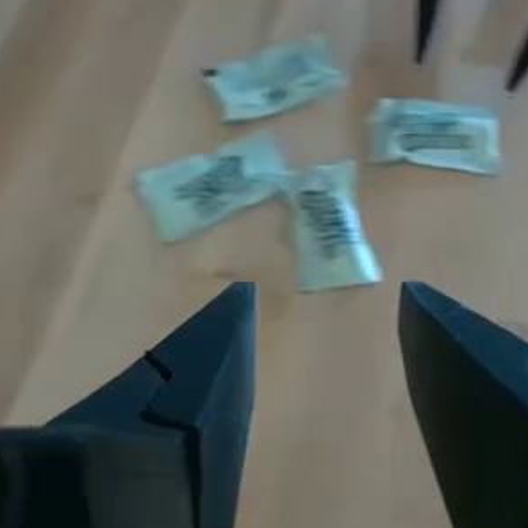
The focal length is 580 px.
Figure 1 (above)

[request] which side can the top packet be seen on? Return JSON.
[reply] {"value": "right"}
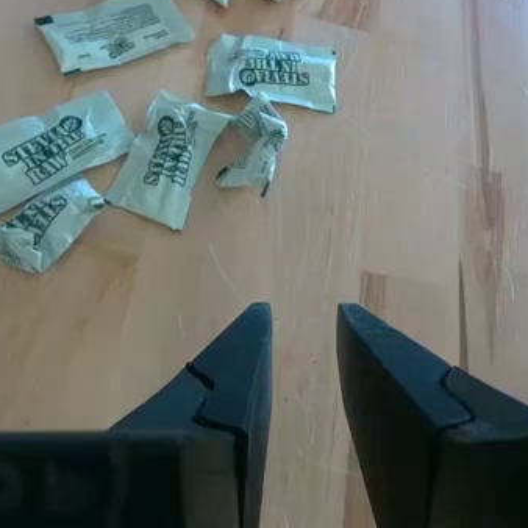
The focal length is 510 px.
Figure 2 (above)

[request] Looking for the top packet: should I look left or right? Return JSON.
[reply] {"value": "left"}
